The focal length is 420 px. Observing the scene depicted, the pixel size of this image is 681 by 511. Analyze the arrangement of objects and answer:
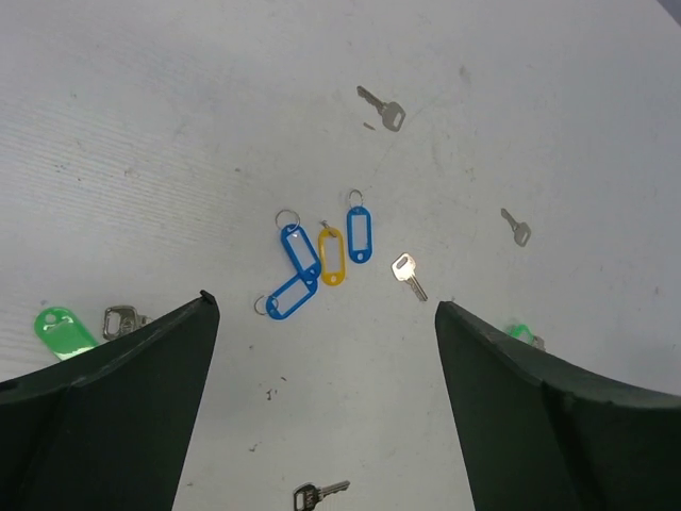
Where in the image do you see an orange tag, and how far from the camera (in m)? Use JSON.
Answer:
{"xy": [332, 257], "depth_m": 0.350}

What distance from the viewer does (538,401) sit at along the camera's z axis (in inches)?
2.88

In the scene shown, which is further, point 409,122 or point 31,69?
point 409,122

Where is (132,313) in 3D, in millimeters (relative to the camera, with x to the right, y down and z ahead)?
(-139, 36, 281)

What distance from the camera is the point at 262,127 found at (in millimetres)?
318

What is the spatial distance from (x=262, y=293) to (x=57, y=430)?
25.5 centimetres

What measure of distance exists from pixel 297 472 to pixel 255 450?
4.4 cm

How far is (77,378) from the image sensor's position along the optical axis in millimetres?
80

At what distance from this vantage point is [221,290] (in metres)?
0.309

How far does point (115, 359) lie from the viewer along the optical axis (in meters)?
0.091

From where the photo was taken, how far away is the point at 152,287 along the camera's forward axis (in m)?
0.286

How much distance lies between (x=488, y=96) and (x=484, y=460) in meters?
0.411

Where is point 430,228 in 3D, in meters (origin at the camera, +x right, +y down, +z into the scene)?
(0.088, -0.030, 0.399)

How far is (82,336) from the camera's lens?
0.877ft

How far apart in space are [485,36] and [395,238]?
0.774 ft

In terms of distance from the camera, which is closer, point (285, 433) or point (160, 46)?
point (160, 46)

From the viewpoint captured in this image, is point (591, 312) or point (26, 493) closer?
point (26, 493)

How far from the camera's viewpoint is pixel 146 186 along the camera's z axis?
281 mm
